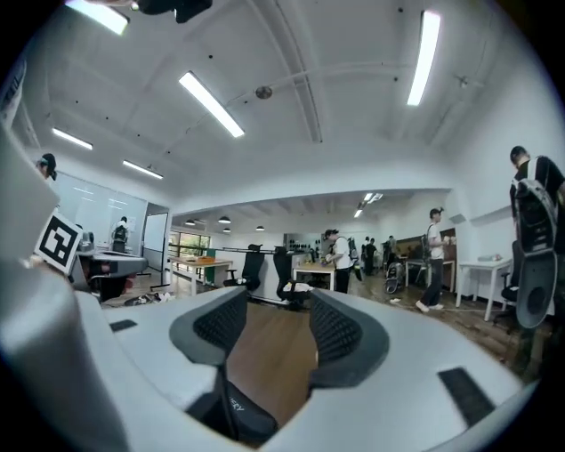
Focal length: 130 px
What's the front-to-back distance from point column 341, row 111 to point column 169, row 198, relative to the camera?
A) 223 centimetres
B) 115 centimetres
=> A)
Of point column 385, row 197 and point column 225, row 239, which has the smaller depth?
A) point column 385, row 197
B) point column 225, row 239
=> A)
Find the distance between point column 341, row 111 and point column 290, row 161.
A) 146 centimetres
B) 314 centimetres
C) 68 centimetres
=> A)
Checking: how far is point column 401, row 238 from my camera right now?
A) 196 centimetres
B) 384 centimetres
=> B)
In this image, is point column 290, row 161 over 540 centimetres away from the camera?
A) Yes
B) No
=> B)
